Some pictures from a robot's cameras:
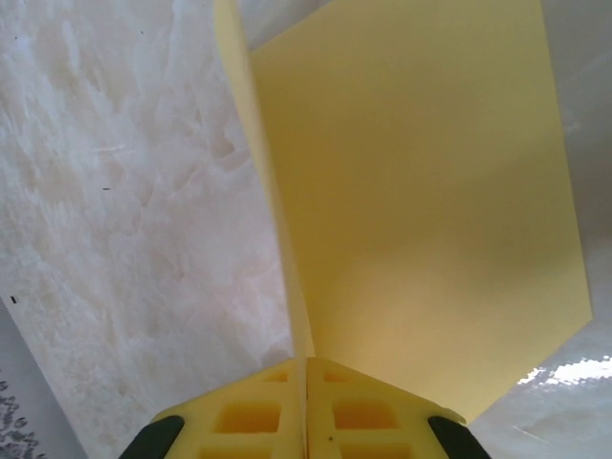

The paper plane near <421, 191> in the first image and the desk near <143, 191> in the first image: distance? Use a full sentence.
The actual distance between the paper plane near <421, 191> in the first image and the desk near <143, 191> in the first image is close to 0.152 meters.
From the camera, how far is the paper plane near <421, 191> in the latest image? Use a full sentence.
By my estimate, the paper plane near <421, 191> in the latest image is 0.107 meters from the camera.
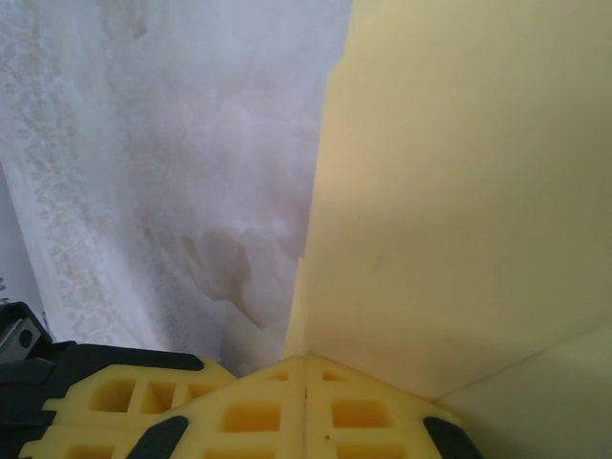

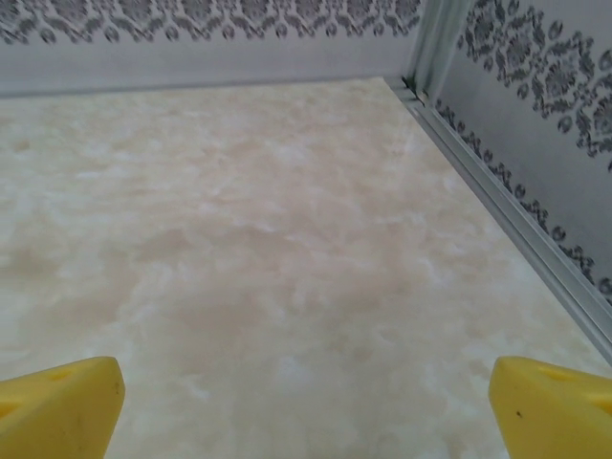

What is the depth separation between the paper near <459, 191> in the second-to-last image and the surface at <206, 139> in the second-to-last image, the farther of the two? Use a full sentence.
How much farther the surface at <206, 139> in the second-to-last image is than the paper near <459, 191> in the second-to-last image from the camera: 0.047 meters.
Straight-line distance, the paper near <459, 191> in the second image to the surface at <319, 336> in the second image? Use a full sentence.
The distance of the paper near <459, 191> in the second image from the surface at <319, 336> in the second image is about 0.047 meters.
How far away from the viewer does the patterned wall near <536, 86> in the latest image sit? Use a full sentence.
From the lens, the patterned wall near <536, 86> in the latest image is about 0.355 meters away.
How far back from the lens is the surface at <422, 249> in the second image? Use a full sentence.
The surface at <422, 249> in the second image appears at a camera distance of 0.063 meters.
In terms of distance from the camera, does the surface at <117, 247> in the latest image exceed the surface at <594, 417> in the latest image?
yes
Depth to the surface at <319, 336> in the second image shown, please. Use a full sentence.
The surface at <319, 336> in the second image shown has a depth from the camera of 0.087 meters.
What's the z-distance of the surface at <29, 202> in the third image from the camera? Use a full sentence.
The distance between the lens and the surface at <29, 202> in the third image is 0.264 meters.
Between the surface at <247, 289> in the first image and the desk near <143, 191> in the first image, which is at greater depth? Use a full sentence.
Comparing the surface at <247, 289> in the first image with the desk near <143, 191> in the first image, the object at greater depth is the desk near <143, 191> in the first image.
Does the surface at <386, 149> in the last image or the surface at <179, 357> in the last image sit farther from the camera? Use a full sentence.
Comparing the surface at <179, 357> in the last image and the surface at <386, 149> in the last image, the more distant object is the surface at <386, 149> in the last image.
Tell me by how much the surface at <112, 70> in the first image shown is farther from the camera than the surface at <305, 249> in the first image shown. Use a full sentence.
The surface at <112, 70> in the first image shown sits deeper in the scene than the surface at <305, 249> in the first image shown, by 0.045 meters.
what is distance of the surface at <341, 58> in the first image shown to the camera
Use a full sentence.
In camera coordinates, the surface at <341, 58> in the first image shown has a depth of 0.109 meters.
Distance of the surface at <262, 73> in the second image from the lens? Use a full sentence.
Relative to the camera, the surface at <262, 73> in the second image sits at a depth of 0.080 meters.
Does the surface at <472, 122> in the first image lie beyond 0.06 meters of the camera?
yes
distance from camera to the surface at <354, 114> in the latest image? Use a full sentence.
In camera coordinates, the surface at <354, 114> in the latest image has a depth of 0.398 meters.
